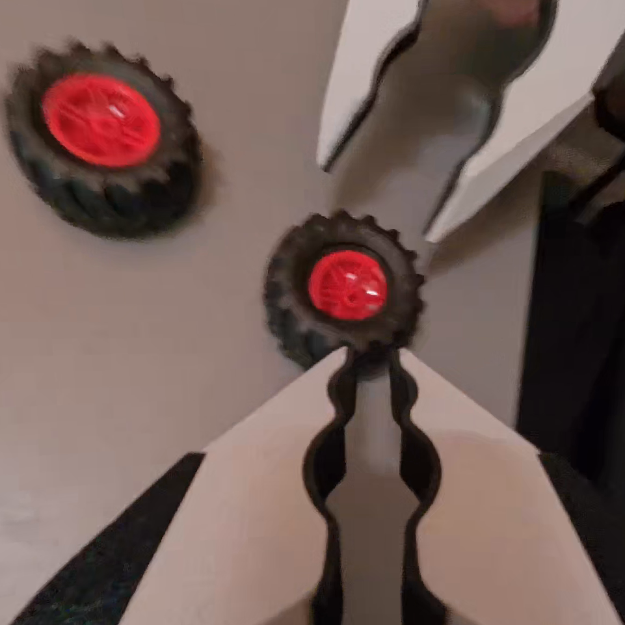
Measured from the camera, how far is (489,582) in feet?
0.21

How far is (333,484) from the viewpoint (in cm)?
10.6

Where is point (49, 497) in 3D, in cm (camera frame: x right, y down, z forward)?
(-7.7, 5.7, 15.9)

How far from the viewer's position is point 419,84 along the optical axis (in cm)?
25.5

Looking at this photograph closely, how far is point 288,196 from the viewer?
0.22m

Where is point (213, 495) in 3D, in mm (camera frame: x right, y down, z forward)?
(-16, 31, 86)

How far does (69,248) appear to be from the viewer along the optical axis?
7.54 inches

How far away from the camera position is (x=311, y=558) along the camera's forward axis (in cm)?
7.1

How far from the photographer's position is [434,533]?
7.4 cm

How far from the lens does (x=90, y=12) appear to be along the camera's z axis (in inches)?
9.05

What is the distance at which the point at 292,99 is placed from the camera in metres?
0.24
